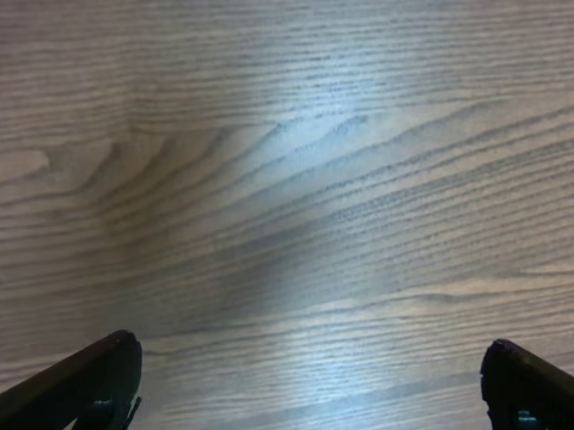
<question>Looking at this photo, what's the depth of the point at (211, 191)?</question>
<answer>9.3 inches.</answer>
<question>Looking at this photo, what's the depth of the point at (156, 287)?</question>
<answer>9.7 inches.</answer>
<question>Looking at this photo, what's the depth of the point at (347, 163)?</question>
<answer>9.5 inches.</answer>
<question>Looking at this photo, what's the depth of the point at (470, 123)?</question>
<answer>9.5 inches.</answer>
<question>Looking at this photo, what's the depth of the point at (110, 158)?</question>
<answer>9.0 inches.</answer>
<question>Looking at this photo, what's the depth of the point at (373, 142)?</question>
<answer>9.4 inches.</answer>
